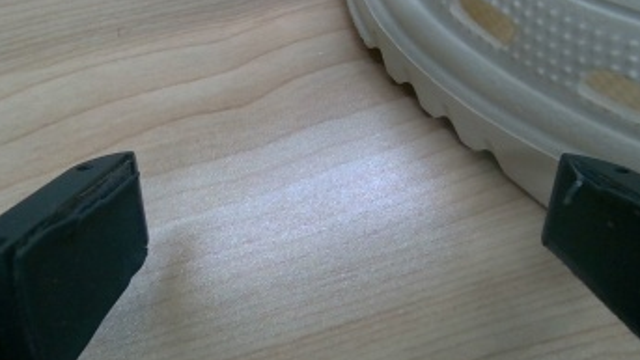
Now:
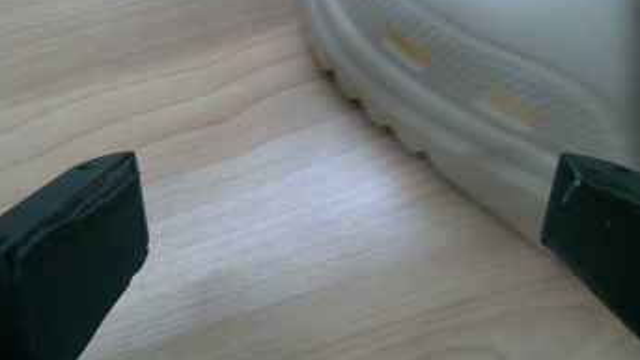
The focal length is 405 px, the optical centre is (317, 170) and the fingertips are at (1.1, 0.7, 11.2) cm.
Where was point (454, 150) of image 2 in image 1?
[536, 148]
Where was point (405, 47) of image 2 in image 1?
[483, 15]
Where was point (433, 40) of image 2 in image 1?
[527, 3]
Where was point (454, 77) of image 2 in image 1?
[549, 53]
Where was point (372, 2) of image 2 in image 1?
out of view
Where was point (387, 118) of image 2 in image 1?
[445, 107]
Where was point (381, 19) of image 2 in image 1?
out of view
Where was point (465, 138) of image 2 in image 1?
[555, 135]
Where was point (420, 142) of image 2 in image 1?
[486, 138]
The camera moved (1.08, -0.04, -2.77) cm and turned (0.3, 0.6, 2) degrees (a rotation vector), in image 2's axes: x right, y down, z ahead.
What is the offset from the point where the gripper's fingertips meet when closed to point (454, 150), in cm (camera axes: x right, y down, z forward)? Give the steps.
In image 1: (536, 148)
Lens distortion: small
Without the rotation = (536, 148) rotated by (-0.3, -0.6, -2) degrees = (530, 143)
Disparity in x = 530 - 454 = 76 px
Pixels from centre = 530 - 317 = 213 px
Depth = (focal length * move right - pixels from centre * move ahead) / disparity = (405 * 1.08 - 213 * (-2.77)) / 76 = (437.4 - (-590.01)) / 76 = 1027.41 / 76 = 13.5 cm
Right of the camera = (x - centre x) * depth / focal length = (454 - 317) * 13.5 / 405 = 4.6 cm
Down from the camera = (y - centre y) * depth / focal length = (150 - 170) * 13.5 / 405 = -0.7 cm
Offset = (right, down, depth) - fingertips = (4.6, -0.7, 13.5) - (1.1, 0.7, 11.2) = (3.5, -1.4, 2.3) cm
Between the fingers? no
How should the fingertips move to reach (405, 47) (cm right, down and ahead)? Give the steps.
In image 1: (483, 15)
Lens distortion: small
Without the rotation = (483, 15) rotated by (-0.3, -0.6, -2) degrees = (472, 12)
Disparity in x = 472 - 405 = 67 px
Pixels from centre = 472 - 317 = 155 px
Depth = (focal length * move right - pixels from centre * move ahead) / disparity = (405 * 1.08 - 155 * (-2.77)) / 67 = (437.4 - (-429.35)) / 67 = 866.75 / 67 = 12.9 cm
Right of the camera = (x - centre x) * depth / focal length = (405 - 317) * 12.9 / 405 = 2.8 cm
Down from the camera = (y - centre y) * depth / focal length = (47 - 170) * 12.9 / 405 = -3.9 cm
Offset = (right, down, depth) - fingertips = (2.8, -3.9, 12.9) - (1.1, 0.7, 11.2) = (1.7, -4.6, 1.7) cm
Between the fingers? no
